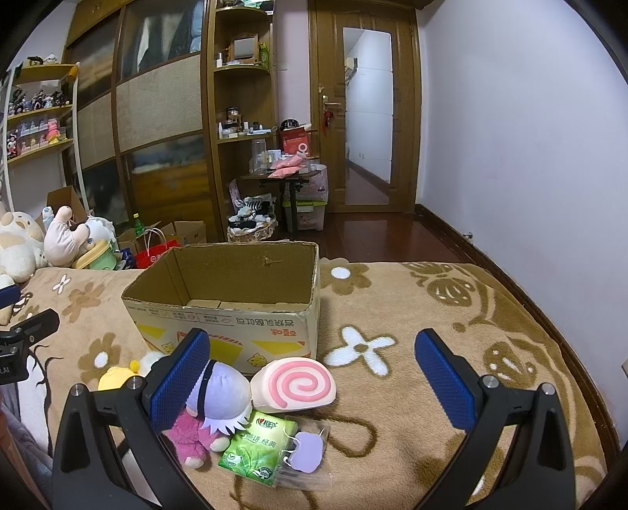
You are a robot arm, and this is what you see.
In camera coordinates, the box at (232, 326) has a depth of 0.23m.
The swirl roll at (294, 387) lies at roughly 0.20m from the camera.
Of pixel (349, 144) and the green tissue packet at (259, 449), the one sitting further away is pixel (349, 144).
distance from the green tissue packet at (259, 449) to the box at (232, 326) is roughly 0.13m
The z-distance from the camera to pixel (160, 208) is 1.38m.
